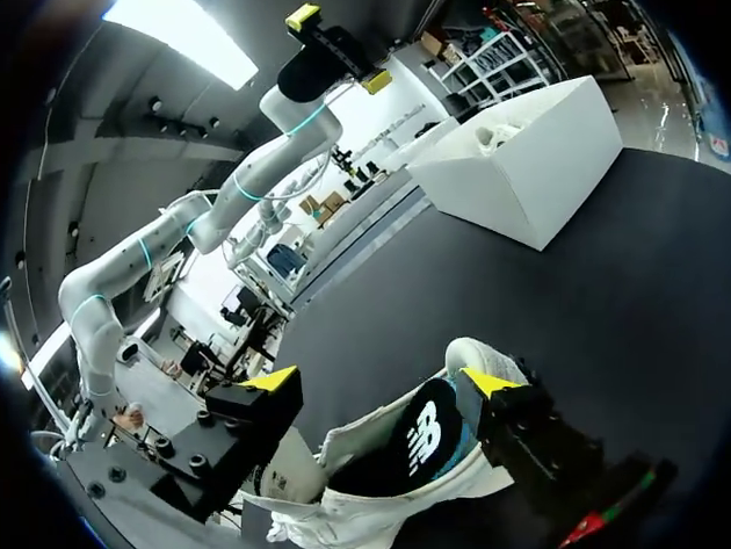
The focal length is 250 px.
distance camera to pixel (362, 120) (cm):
368
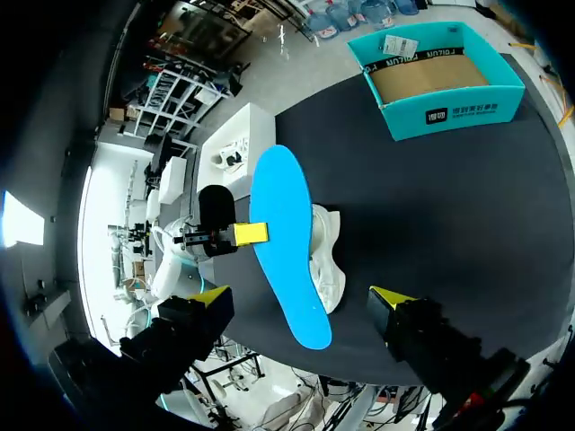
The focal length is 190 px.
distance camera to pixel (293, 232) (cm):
19
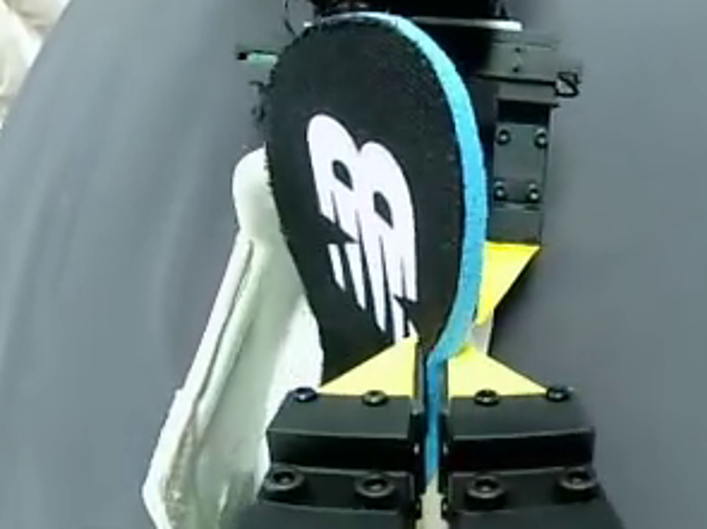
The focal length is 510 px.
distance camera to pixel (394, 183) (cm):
10
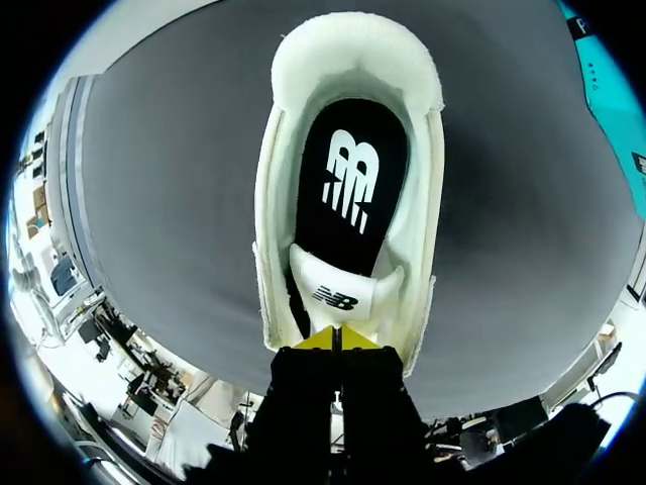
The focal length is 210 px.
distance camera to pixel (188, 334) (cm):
30
